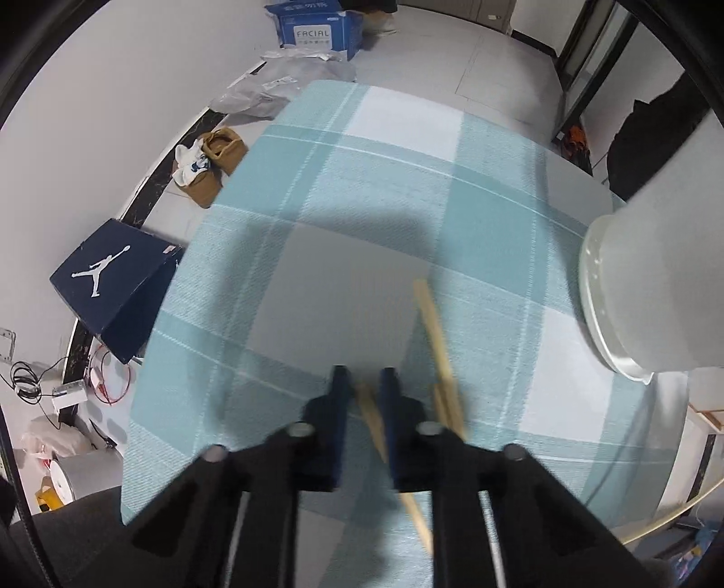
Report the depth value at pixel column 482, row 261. The depth of pixel column 482, row 261 is 140 mm.
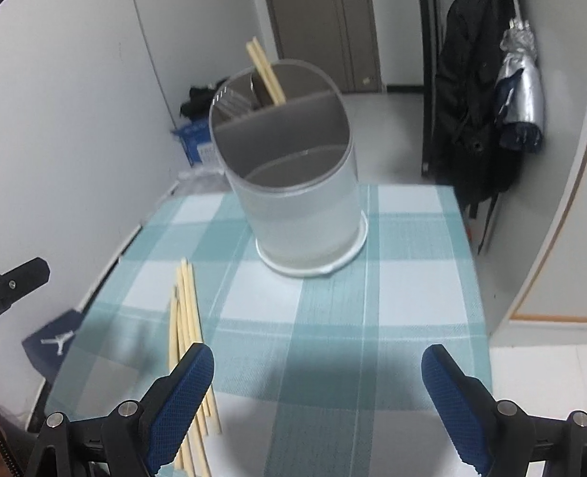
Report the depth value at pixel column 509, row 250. The depth of pixel column 509, row 250 is 481 mm.
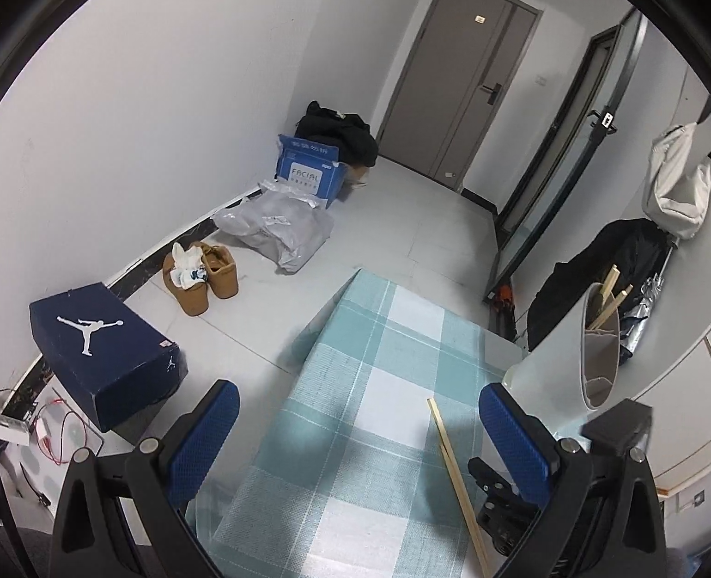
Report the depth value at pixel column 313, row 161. The depth of pixel column 313, row 161 is 1177 mm.
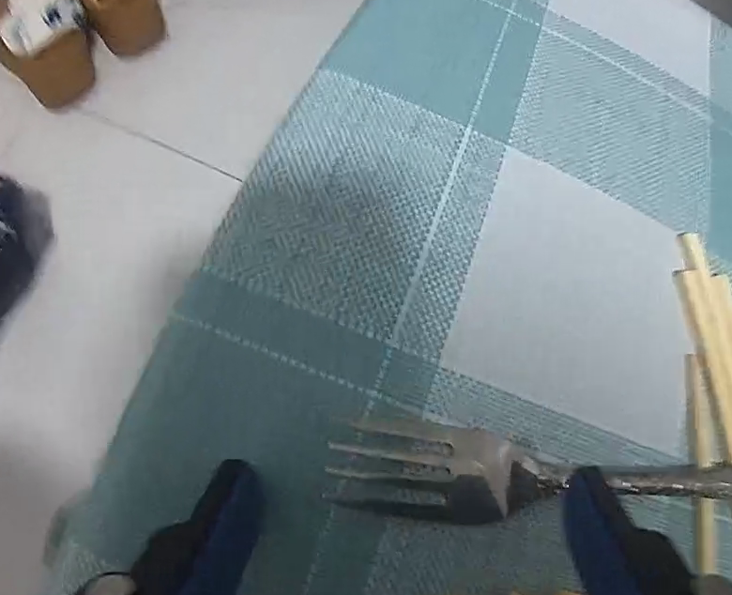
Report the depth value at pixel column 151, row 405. The depth of pixel column 151, row 405 is 123 mm.
